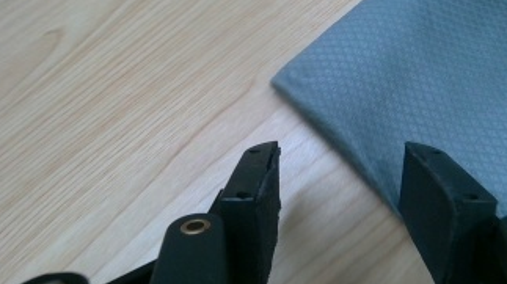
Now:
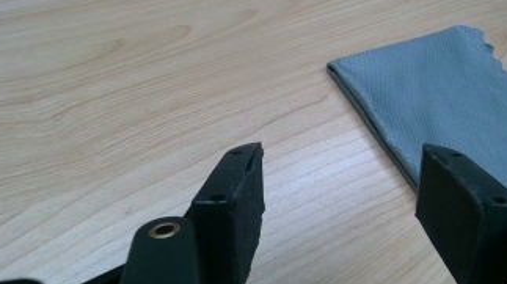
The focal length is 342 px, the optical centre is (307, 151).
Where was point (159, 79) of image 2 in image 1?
[32, 126]
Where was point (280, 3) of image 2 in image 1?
out of view
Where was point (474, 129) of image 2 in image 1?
[492, 69]
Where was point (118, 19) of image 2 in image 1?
out of view
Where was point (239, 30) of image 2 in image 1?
[125, 12]
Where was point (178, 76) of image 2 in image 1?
[54, 114]
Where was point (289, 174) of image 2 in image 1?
hidden
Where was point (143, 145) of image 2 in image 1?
[22, 235]
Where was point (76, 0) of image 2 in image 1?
out of view
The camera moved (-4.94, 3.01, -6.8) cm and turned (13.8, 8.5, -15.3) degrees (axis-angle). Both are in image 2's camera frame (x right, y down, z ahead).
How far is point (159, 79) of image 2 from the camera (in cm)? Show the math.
In image 1: (32, 126)
Lens distortion: small
Without the rotation = (32, 126) rotated by (-13.8, -8.5, 15.3) degrees = (-49, 121)
Shift in x = -49 - 159 = -208 px
Pixels from centre = -49 - 307 = -356 px
Depth = (focal length * move right - pixels from centre * move ahead) / shift = (342 * (-4.94) - (-356) * (-6.8)) / (-208) = (-1689.48 - 2420.8) / (-208) = -4110.28 / (-208) = 19.8 cm
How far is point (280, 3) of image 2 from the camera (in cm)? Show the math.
In image 1: out of view, so can't triangulate
Depth ~ 25.5 cm
